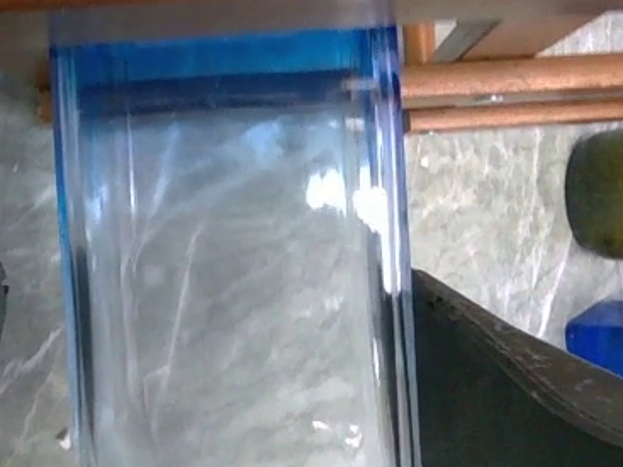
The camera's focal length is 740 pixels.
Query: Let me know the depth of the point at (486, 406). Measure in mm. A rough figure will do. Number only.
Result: 100
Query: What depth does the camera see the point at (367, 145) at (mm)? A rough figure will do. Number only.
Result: 123
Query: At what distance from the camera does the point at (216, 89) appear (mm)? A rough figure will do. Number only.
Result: 116
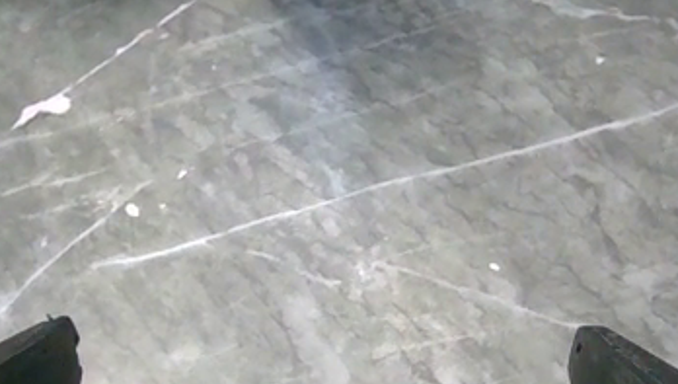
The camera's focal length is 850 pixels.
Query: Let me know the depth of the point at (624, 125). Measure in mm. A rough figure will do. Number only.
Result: 364
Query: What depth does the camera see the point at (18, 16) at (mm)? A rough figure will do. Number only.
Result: 472
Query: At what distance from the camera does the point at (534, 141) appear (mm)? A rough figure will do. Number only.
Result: 370
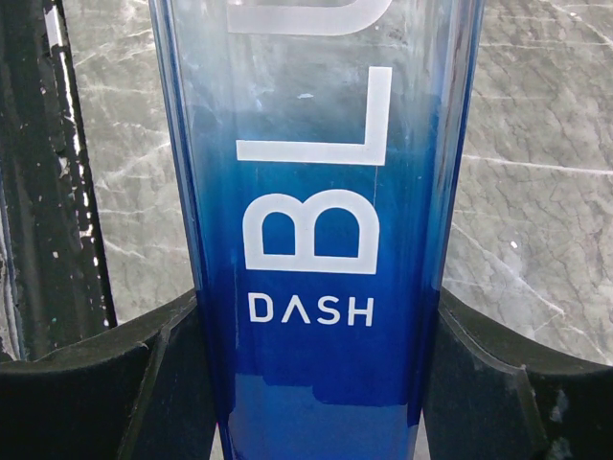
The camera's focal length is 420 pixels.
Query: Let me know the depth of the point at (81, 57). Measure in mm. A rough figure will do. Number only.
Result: 307
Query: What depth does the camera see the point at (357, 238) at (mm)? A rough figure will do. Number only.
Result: 91
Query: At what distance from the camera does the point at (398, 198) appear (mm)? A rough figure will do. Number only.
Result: 88
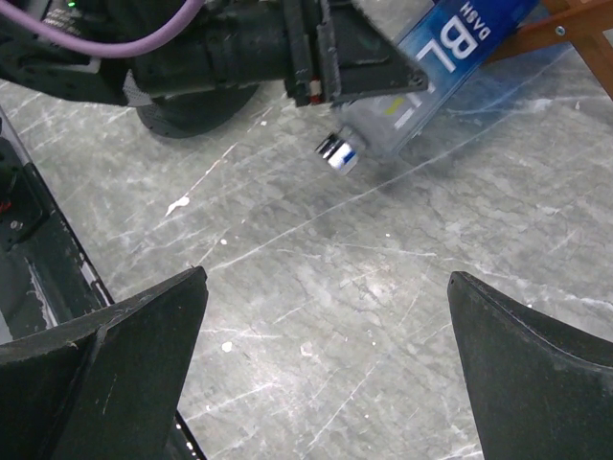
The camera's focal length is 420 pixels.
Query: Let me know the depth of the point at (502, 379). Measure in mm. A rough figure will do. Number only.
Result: 96
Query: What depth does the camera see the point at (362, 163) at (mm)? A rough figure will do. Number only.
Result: 409
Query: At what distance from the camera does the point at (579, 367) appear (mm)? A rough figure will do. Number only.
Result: 63
